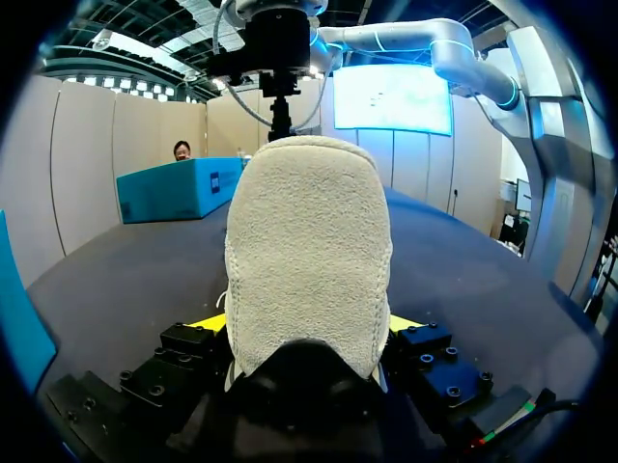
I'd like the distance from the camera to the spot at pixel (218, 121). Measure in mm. Estimated at 2262 millimeters.
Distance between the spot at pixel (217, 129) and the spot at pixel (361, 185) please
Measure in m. 2.927 meters or so.
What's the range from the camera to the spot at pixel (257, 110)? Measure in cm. Around 211.7 centimeters.
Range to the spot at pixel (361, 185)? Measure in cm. 6.4 centimeters or so.
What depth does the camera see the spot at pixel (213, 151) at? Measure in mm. The depth is 2422 millimeters.
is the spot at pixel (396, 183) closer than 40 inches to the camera No
